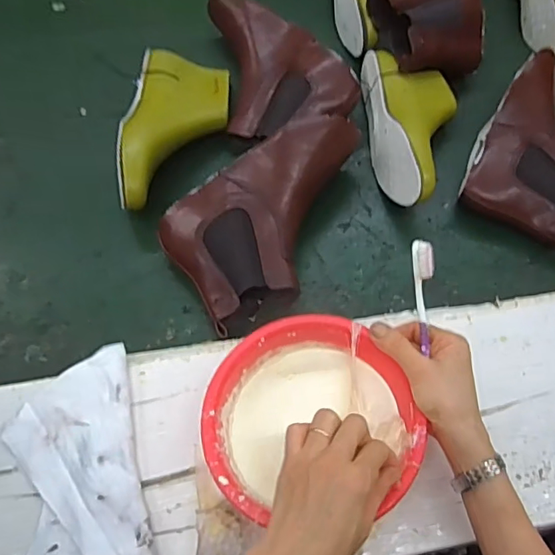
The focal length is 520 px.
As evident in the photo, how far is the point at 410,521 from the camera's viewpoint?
1.522 feet

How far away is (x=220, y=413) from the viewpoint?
465 mm

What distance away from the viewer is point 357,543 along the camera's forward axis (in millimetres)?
355

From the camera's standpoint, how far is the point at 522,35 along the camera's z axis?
32.42 inches

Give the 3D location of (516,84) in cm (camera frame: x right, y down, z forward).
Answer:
(30.3, -24.1, 64.2)

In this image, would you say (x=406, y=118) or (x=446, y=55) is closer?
(x=406, y=118)

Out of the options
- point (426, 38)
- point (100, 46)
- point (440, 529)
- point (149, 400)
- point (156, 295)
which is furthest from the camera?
point (100, 46)

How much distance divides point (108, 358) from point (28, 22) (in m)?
0.599

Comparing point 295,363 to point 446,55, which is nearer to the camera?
point 295,363

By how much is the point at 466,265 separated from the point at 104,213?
0.453m

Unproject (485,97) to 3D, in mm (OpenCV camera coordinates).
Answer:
(312, -263, 760)

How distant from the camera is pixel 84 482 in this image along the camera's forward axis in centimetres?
49.2

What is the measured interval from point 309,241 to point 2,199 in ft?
1.262

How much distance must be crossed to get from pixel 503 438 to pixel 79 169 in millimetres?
616

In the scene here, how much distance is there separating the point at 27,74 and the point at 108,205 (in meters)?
0.271

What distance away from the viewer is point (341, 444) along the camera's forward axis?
1.250 feet

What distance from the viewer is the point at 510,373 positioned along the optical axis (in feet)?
1.714

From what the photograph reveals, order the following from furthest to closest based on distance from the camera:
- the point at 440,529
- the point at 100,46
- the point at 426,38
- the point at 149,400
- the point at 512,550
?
1. the point at 100,46
2. the point at 426,38
3. the point at 149,400
4. the point at 440,529
5. the point at 512,550

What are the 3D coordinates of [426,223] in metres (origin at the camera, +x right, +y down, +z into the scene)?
(0.197, -0.068, 0.661)

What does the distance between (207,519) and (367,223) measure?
393 millimetres

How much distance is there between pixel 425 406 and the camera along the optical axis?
43.2cm

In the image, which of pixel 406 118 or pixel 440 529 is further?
pixel 406 118

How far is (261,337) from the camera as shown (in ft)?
1.599
